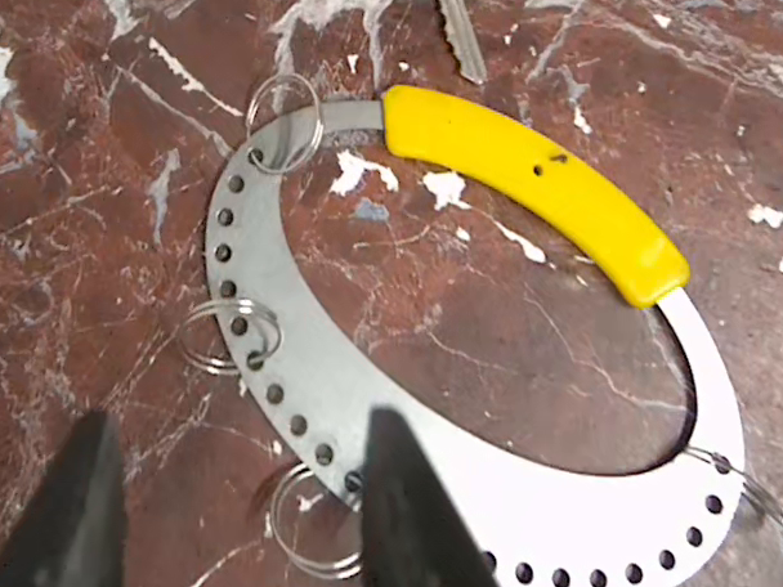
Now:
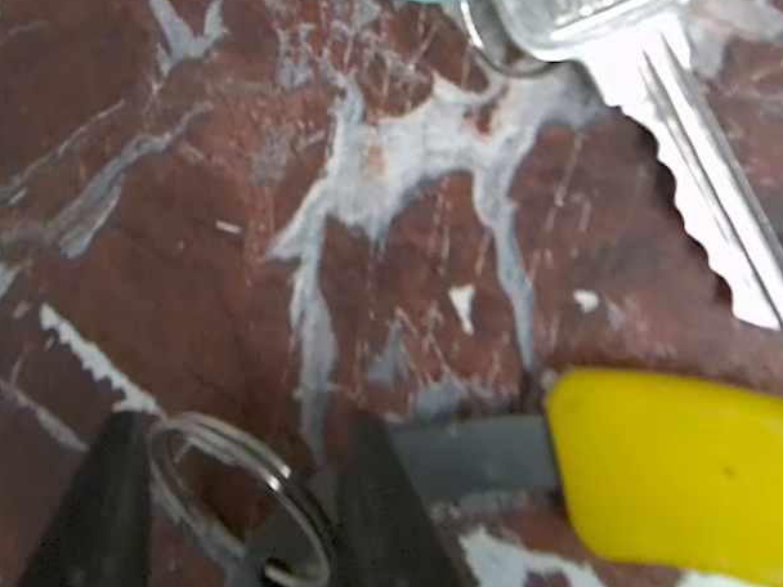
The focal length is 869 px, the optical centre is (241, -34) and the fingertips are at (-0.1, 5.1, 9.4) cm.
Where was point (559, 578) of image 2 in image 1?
[376, 172]
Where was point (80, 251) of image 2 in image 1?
[174, 16]
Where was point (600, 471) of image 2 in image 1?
[400, 118]
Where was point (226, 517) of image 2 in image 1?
[230, 137]
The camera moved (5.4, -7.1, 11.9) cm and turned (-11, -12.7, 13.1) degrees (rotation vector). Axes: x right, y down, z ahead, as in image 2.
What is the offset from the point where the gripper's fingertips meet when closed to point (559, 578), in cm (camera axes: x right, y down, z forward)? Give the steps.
Same point in image 1: (376, 172)
Lens distortion: small
With the camera's turn undone = (376, 172) rotated by (11, 12.7, -13.1) degrees = (604, -50)
Disparity in y = -50 − 578 = -628 px
Pixels from centre = -50 − (-34) = -16 px
Depth = (focal length × move down − pixels from centre × move ahead) / disparity = (869 × (-7.1) − (-16) × 11.9) / (-628) = (-6169.9 − (-190.4)) / (-628) = -5979.5 / (-628) = 9.5 cm
Right of the camera ≈ 3.5 cm
Down from the camera ≈ 6.3 cm
From the fingertips = (right, down, depth) − fingertips = (3.5, 6.3, 9.5) − (-0.1, 5.1, 9.4) = (3.6, 1.2, 0.1) cm
If I closed now, would that point be between the fingertips? maybe
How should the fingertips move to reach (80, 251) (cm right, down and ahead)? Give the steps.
Same point in image 1: (174, 16)
Lens distortion: small
With the camera's turn undone = (174, 16) rotated by (11, 12.7, -13.1) degrees = (361, -159)
Disparity in y = -159 − 251 = -410 px
Pixels from centre = -159 − (-34) = -125 px
Depth = (focal length × move down − pixels from centre × move ahead) / disparity = (869 × (-7.1) − (-125) × 11.9) / (-410) = (-6169.9 − (-1487.5)) / (-410) = -4682.4 / (-410) = 11.4 cm
Right of the camera ≈ -2.1 cm
Down from the camera ≈ 3.5 cm
From the fingertips = (right, down, depth) − fingertips = (-2.1, 3.5, 11.4) − (-0.1, 5.1, 9.4) = (-2.0, -1.6, 2.0) cm
If I closed now, would that point be between the fingertips? no
